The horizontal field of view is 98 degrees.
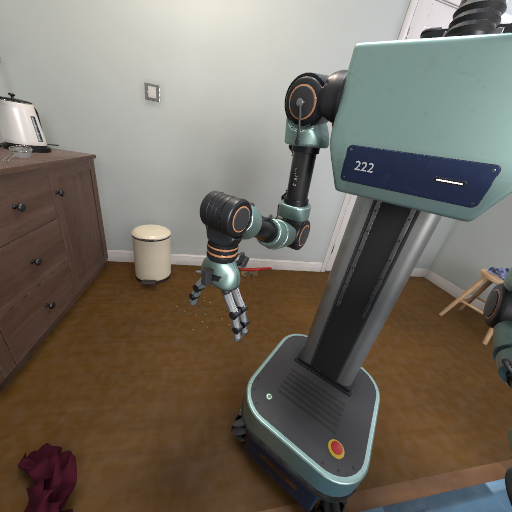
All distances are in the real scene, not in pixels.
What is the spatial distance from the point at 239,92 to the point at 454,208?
1.498m

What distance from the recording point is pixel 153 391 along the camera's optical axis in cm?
95.9

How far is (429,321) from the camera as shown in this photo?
1751 millimetres

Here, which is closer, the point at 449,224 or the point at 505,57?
the point at 505,57

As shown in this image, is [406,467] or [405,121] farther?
[406,467]

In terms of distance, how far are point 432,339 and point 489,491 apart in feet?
2.845

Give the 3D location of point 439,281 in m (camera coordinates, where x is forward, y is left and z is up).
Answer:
(2.336, -1.927, -0.268)

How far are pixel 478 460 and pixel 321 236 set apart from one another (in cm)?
155.2

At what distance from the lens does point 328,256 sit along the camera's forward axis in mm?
2143

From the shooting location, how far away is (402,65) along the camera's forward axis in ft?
1.183

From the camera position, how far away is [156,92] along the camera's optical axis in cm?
135.3

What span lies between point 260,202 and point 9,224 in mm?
1393

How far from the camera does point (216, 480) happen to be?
0.741m

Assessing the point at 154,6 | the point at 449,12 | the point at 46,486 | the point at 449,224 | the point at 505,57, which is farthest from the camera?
the point at 449,224

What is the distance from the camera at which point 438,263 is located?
2371 millimetres

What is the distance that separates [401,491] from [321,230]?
1624mm

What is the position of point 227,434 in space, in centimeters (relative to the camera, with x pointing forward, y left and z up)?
(86.2, 11.0, -69.2)

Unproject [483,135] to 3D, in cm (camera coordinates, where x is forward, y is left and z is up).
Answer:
(33.3, -34.0, 18.0)

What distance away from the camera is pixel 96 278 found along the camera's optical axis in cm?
156.9

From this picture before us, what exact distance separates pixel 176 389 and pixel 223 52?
72.64 inches

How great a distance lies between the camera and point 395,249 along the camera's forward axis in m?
0.603

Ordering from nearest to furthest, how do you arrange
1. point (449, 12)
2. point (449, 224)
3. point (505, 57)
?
1. point (505, 57)
2. point (449, 12)
3. point (449, 224)
